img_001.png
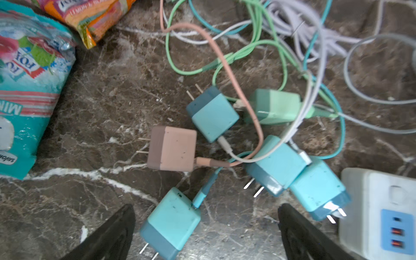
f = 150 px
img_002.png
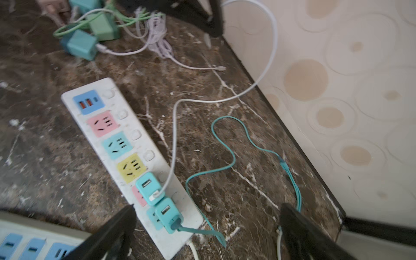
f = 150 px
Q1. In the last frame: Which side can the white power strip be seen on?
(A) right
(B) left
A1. B

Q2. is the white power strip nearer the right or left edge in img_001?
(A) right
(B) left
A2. A

